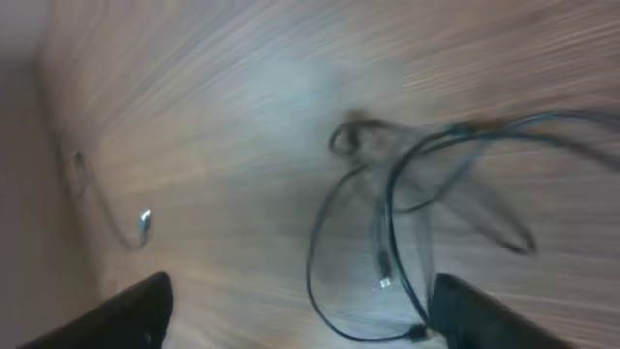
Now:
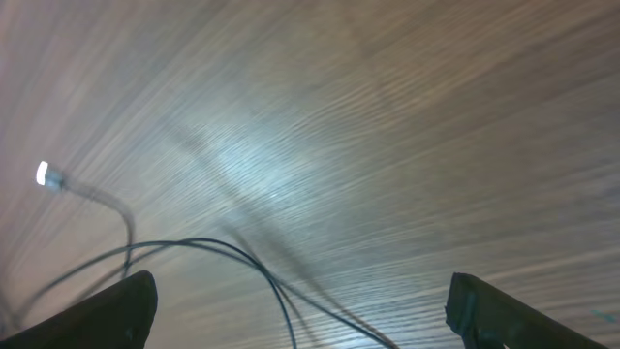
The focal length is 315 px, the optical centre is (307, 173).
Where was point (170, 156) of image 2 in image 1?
[341, 48]
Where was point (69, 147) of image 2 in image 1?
[199, 17]
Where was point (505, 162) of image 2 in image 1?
out of view
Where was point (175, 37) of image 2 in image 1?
out of view
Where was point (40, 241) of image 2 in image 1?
[139, 119]
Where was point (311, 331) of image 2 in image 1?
hidden
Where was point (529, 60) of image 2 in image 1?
out of view
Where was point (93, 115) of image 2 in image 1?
out of view
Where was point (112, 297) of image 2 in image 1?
on the gripper
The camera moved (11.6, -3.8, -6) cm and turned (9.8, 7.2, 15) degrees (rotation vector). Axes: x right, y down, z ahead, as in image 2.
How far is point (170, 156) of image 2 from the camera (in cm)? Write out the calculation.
Same point in image 1: (341, 48)
Lens distortion: small
Without the rotation = (341, 48) rotated by (-9.8, -7.2, -15) degrees = (276, 107)
Disparity in x = 276 - 170 = 106 px
Pixels from centre = 276 - 307 = -31 px
Depth = (focal length * move right - pixels from centre * move ahead) / disparity = (315 * 11.6 - (-31) * (-6)) / 106 = (3654 - 186) / 106 = 3468 / 106 = 32.7 cm
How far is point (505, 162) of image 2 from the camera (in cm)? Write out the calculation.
Same point in image 1: out of view, so can't triangulate
Depth by eye: about 18.9 cm
